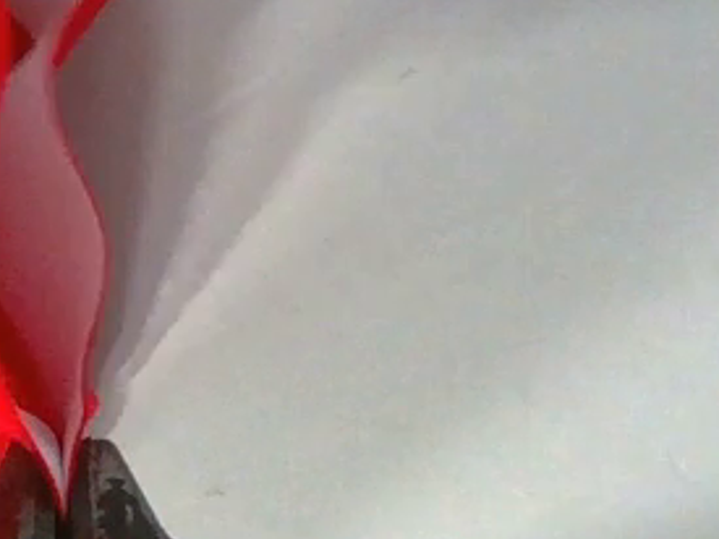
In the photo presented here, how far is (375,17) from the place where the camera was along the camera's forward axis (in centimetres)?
17.7

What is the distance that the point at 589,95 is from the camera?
17.9 centimetres

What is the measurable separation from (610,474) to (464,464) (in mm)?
25

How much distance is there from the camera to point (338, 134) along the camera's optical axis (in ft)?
0.621

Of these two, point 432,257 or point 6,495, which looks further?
point 432,257

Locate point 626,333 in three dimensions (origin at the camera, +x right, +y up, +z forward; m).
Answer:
(0.042, -0.011, 0.200)

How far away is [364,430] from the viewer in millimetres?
223

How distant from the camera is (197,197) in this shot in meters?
0.200

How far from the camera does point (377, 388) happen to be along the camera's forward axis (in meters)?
0.217

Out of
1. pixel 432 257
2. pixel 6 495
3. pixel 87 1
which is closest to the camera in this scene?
pixel 6 495

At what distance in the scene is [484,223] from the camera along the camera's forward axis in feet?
0.635

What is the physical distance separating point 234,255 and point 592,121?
6.4 cm

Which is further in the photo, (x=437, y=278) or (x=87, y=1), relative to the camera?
(x=437, y=278)

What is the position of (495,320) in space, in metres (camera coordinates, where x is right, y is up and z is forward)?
(0.022, -0.009, 0.203)

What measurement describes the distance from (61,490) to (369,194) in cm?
9.2

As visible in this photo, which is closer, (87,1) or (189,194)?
(87,1)

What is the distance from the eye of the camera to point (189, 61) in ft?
0.612

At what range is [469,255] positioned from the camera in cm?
19.7

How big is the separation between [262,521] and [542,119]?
0.109 metres

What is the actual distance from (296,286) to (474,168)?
0.129 feet

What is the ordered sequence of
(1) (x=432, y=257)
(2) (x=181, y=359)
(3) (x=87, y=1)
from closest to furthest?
(3) (x=87, y=1) → (1) (x=432, y=257) → (2) (x=181, y=359)

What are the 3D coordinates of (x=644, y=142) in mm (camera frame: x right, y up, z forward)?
(40, 18, 181)

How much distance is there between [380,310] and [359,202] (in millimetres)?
22
